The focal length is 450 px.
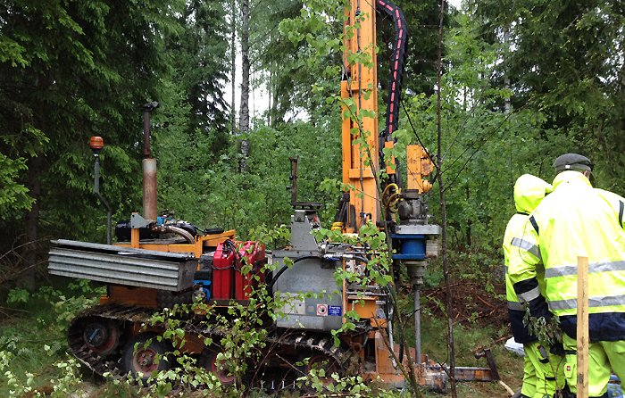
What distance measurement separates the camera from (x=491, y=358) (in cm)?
497

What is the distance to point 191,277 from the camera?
17.2 feet

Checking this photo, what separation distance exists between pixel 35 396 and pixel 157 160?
6198 millimetres

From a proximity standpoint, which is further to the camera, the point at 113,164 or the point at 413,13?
the point at 413,13

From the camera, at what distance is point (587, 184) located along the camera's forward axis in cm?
327

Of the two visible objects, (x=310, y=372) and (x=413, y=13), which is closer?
(x=310, y=372)

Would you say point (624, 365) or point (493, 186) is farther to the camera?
point (493, 186)

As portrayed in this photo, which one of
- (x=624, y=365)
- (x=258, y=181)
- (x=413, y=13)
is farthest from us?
(x=413, y=13)

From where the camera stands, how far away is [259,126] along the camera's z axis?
34.6 feet

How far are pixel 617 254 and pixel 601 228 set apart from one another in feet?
0.62

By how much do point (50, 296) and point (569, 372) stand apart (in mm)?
8764

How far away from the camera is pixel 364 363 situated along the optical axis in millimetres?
5367

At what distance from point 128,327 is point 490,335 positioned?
5.56 meters

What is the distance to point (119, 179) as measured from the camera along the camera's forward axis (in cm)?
861

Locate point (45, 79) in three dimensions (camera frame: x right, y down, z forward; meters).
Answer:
(-4.97, -2.21, 8.30)

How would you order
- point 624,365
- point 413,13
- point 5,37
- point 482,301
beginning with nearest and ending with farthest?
point 624,365
point 5,37
point 482,301
point 413,13

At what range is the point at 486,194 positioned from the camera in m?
9.58

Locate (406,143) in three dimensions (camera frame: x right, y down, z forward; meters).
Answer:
(0.58, -0.34, 2.76)

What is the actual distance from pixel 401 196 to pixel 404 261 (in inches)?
42.7

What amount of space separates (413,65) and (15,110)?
10959mm

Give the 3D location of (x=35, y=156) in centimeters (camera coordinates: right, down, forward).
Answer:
(-474, -72, 763)

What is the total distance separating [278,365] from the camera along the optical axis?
5.46m

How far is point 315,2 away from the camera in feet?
9.43
